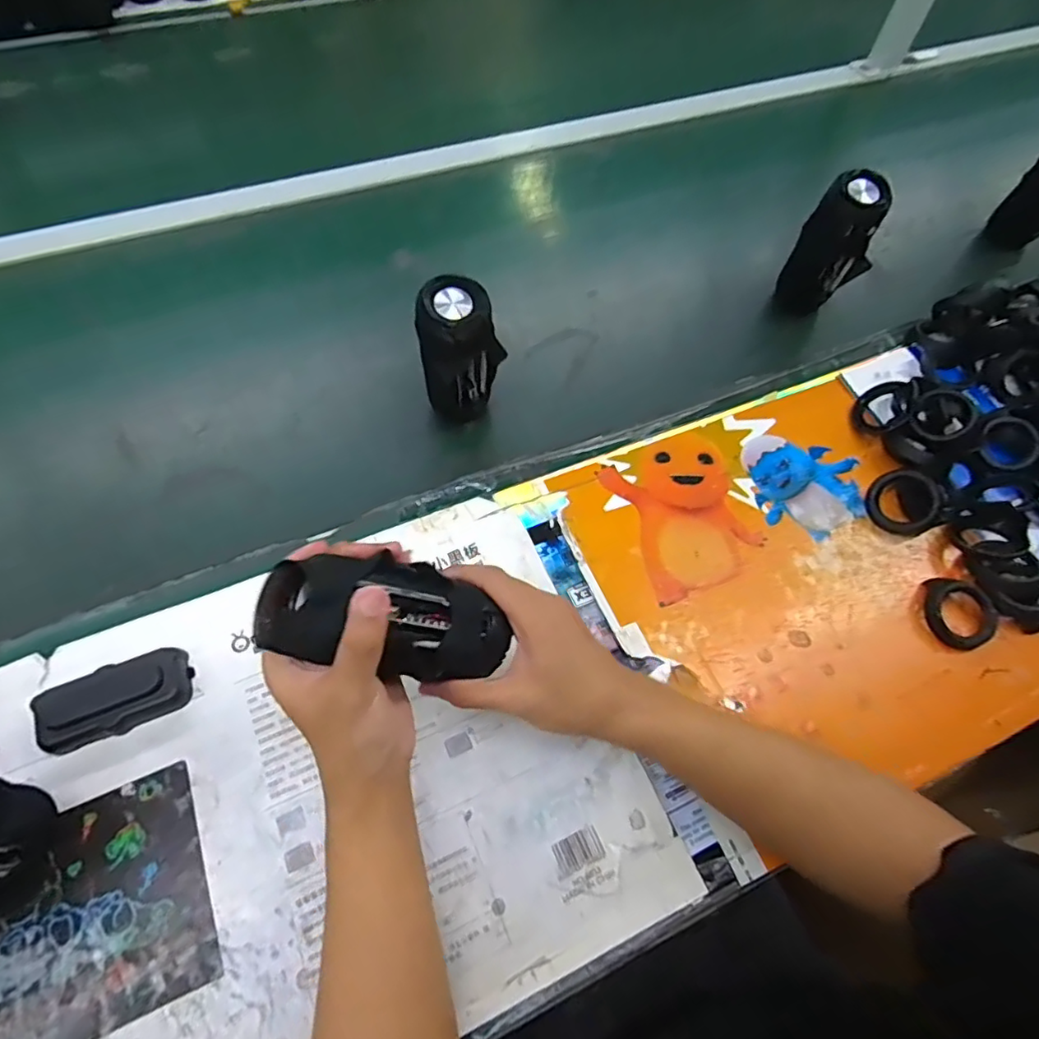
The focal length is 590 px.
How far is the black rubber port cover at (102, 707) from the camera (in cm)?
45.7
